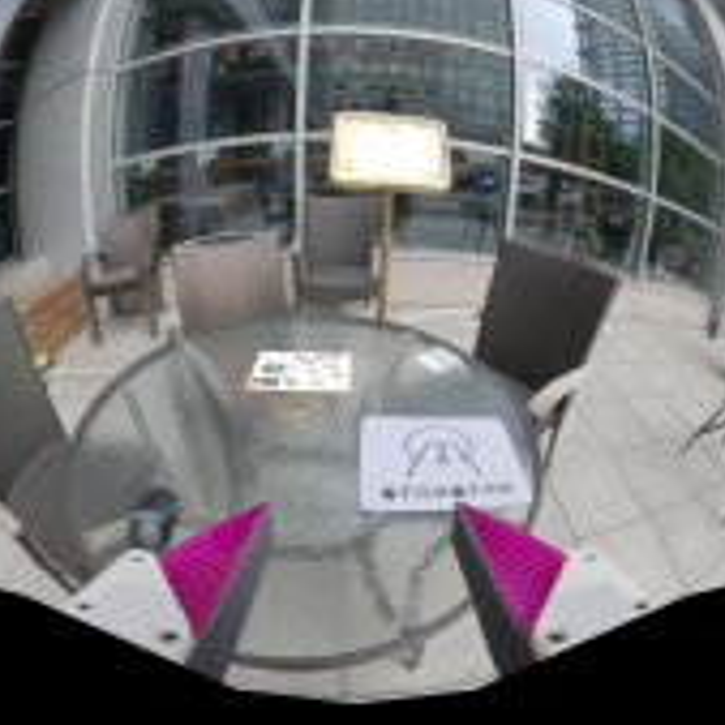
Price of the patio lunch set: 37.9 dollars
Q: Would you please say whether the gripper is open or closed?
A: It is open.
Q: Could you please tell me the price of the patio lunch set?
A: The patio lunch set costs 37.9 dollars.
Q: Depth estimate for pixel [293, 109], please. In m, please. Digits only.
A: 2.52
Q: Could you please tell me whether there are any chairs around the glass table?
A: Yes, there are chairs around the glass table.
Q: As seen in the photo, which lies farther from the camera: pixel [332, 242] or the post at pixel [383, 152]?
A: pixel [332, 242]
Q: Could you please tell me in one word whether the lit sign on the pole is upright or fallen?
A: Upright
